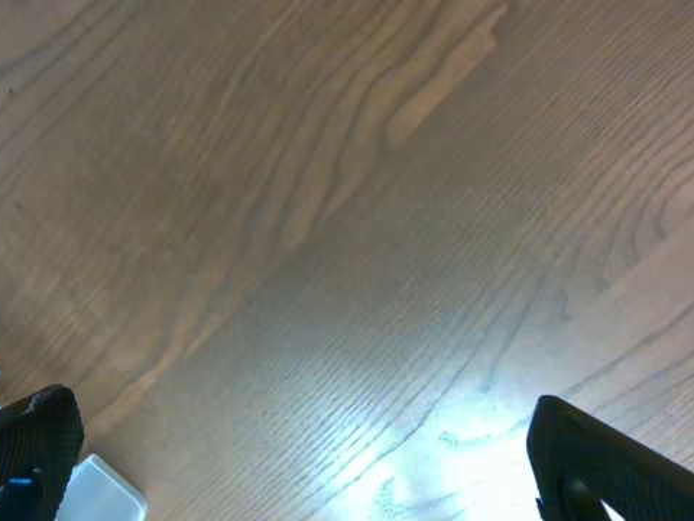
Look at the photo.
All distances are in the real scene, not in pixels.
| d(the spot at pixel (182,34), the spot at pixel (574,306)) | 0.344 metres. |
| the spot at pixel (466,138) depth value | 0.339 metres. |
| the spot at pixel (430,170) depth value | 0.341 metres. |
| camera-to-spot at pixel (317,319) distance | 0.354 metres. |
